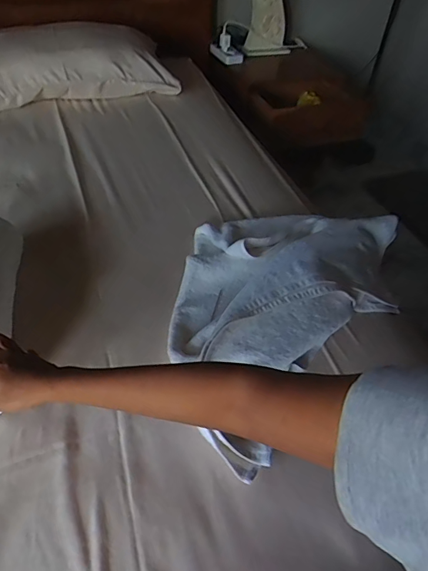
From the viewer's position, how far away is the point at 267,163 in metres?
1.12

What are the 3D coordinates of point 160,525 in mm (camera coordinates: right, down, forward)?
(-63, 284, 524)

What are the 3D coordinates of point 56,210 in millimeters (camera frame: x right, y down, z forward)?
(-333, -158, 933)

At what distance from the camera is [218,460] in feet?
1.88

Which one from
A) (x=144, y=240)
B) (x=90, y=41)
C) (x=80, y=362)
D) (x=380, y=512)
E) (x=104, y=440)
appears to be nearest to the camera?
(x=380, y=512)

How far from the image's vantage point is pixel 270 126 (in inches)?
59.78

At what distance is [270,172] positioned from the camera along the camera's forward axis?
1071 mm

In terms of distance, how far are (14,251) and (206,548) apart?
549mm

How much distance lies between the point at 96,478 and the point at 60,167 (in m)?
0.74

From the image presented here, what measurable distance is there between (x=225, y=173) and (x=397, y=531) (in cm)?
92.2

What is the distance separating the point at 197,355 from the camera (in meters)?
0.65

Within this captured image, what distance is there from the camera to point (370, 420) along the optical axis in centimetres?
27.6

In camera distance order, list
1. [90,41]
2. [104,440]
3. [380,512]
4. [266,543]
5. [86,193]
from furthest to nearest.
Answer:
[90,41]
[86,193]
[104,440]
[266,543]
[380,512]

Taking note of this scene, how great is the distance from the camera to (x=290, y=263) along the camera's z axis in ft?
2.32

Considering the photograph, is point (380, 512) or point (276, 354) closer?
point (380, 512)

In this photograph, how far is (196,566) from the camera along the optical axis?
0.50m

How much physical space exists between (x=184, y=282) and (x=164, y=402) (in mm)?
336

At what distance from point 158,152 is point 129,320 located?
0.56 m

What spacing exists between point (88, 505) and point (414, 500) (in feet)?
1.38

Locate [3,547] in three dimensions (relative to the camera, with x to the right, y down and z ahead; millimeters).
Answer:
(-238, 295, 499)

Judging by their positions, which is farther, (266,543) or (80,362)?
(80,362)

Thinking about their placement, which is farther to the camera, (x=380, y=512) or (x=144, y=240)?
(x=144, y=240)

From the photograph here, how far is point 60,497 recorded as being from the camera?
54.2 cm
